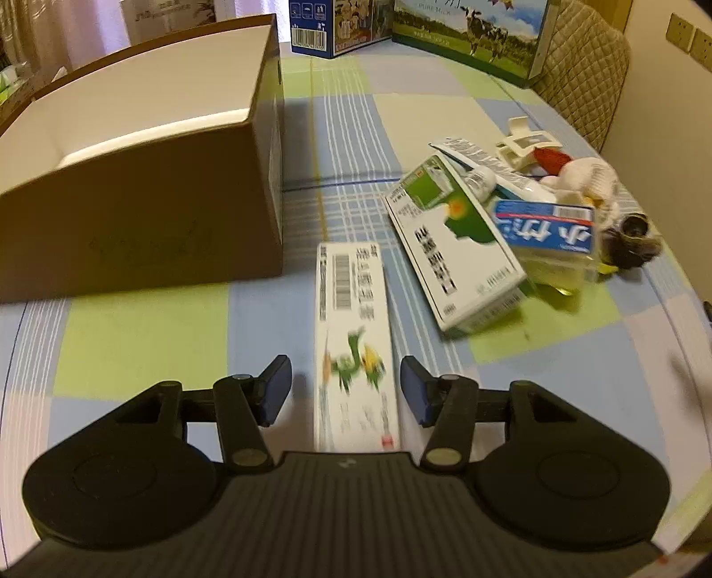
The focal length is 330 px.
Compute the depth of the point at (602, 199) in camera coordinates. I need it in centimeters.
Roughly 20.2 centimeters from the viewpoint.
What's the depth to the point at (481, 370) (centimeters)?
The point at (481, 370) sits about 17.8 centimeters away.
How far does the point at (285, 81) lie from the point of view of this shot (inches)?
Looks like 14.8 inches.
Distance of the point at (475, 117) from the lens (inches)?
It's roughly 13.3 inches from the lens.
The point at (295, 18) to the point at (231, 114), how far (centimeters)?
Estimated: 23.7 centimeters.
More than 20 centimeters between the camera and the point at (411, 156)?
Yes.
